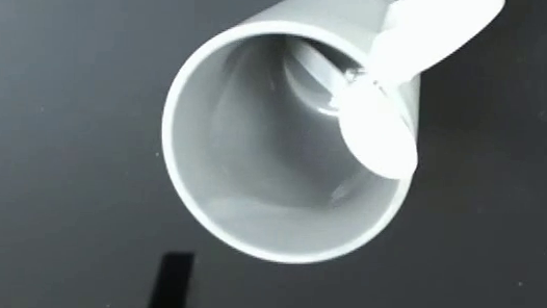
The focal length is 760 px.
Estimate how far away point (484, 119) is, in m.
0.36
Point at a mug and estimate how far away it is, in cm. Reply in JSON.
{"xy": [290, 106], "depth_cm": 36.7}
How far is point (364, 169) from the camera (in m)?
0.31
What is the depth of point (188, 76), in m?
0.25
